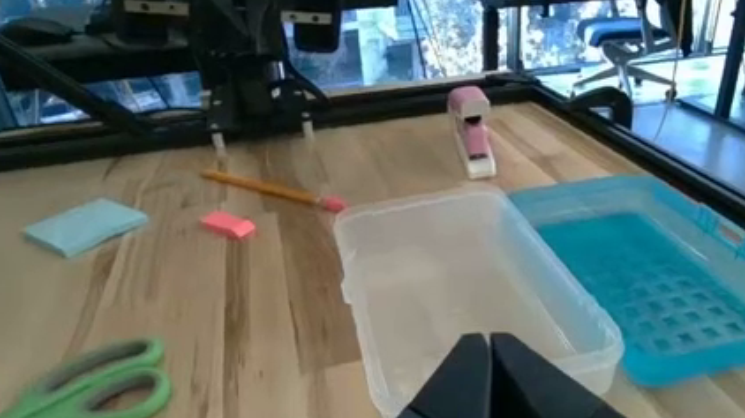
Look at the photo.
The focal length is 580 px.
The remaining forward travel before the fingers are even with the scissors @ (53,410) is 6.4in.
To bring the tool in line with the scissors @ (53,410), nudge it left.
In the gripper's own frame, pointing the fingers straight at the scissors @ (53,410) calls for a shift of 8.6in left and 5.0in down.
